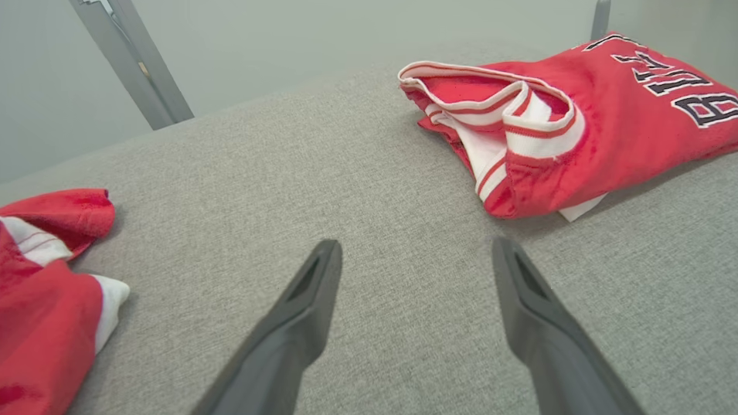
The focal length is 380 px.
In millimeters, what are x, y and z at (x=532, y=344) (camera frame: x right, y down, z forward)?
(34, 29, 75)

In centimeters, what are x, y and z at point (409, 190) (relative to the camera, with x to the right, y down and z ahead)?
(2.6, -1.0, 24.3)

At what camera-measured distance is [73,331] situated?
0.177 metres

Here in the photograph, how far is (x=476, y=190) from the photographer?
22.3 cm

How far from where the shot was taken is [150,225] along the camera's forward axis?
26.6 cm

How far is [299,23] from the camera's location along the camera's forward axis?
2.288ft

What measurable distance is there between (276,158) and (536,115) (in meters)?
0.197

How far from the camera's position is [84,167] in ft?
1.233

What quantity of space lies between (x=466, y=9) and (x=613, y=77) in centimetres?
65.3

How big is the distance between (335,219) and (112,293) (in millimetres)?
124

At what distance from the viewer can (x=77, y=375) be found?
0.175m

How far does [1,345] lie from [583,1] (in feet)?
3.720

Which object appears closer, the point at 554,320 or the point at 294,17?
the point at 554,320

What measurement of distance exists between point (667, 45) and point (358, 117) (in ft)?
4.862

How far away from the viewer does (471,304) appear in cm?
17.9

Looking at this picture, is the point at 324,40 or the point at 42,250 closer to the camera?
the point at 42,250

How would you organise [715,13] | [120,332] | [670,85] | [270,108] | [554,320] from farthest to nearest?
1. [715,13]
2. [270,108]
3. [670,85]
4. [120,332]
5. [554,320]

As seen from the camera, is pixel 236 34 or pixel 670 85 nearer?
pixel 670 85

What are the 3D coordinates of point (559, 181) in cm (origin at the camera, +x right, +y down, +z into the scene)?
(9.7, -1.3, 18.6)

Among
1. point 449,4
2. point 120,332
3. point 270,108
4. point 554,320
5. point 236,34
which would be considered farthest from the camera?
point 449,4

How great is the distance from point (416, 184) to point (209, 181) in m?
0.158

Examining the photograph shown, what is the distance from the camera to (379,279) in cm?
19.7

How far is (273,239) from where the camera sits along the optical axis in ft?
0.763
